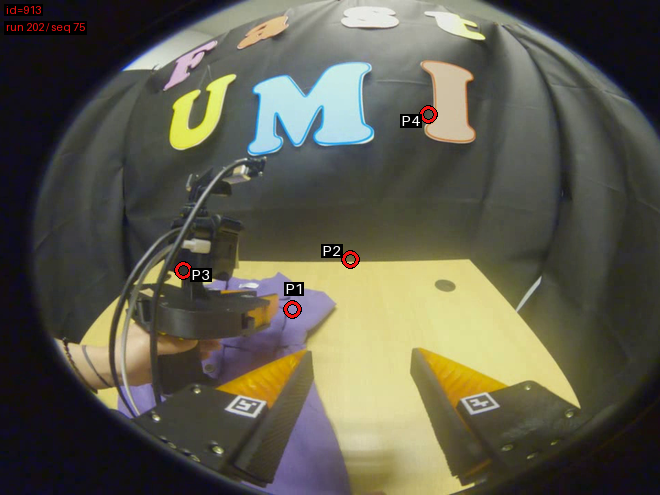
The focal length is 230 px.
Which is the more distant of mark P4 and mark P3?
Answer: mark P4
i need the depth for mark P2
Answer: 0.626 meters
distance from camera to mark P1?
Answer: 0.386 meters
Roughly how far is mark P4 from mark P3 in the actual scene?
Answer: 0.601 meters
